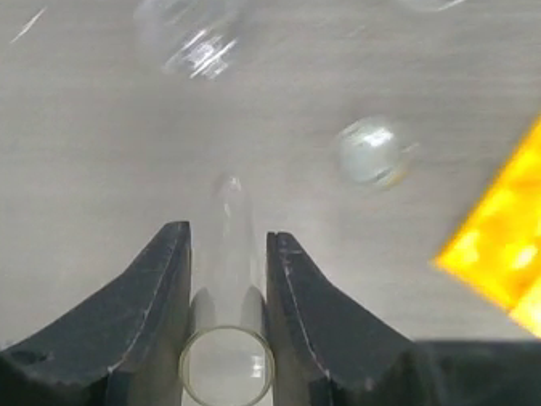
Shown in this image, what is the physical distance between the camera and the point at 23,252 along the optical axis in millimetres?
485

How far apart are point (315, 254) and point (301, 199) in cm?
4.0

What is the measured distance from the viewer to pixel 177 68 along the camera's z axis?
0.428m

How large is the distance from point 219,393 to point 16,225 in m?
0.414

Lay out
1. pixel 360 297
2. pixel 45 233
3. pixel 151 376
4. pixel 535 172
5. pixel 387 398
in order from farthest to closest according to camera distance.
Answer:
pixel 45 233, pixel 360 297, pixel 535 172, pixel 151 376, pixel 387 398

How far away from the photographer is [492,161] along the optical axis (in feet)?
1.413

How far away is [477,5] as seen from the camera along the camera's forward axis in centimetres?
43.1

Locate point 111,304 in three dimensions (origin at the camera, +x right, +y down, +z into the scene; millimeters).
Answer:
(-24, 15, 96)

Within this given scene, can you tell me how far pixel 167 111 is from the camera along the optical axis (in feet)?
1.530

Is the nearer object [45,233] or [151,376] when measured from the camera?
[151,376]

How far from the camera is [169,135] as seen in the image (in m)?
0.466

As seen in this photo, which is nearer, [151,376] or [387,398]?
[387,398]

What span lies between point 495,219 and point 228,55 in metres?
0.210

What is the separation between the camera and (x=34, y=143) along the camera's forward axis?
0.483 meters

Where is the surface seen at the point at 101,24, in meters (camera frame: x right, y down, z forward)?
(-0.131, -0.138, 0.474)

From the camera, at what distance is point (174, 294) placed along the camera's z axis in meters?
0.115

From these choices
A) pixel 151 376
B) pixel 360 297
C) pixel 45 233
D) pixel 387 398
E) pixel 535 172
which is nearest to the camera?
pixel 387 398

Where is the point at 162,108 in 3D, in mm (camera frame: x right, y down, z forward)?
(-81, -71, 467)

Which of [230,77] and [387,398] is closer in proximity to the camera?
[387,398]

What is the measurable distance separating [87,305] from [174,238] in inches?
1.65

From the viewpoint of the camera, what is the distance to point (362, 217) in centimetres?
44.4

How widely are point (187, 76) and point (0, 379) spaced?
0.439 m

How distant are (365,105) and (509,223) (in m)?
0.124
